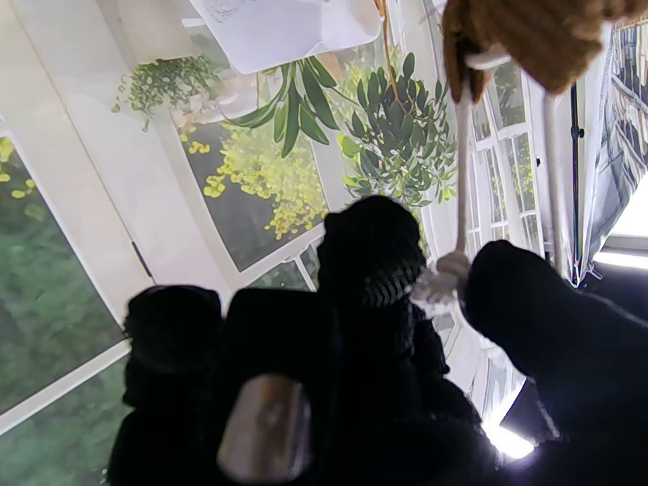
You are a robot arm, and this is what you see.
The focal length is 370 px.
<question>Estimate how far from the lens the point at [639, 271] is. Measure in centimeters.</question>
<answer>329</answer>
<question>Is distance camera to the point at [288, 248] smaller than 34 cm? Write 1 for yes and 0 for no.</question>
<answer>0</answer>
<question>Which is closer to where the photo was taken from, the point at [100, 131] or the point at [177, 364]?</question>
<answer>point at [177, 364]</answer>
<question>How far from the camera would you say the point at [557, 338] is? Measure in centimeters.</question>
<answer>7</answer>
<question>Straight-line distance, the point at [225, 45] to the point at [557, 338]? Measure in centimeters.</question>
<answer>44</answer>
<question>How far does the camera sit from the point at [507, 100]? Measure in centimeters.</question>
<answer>90</answer>
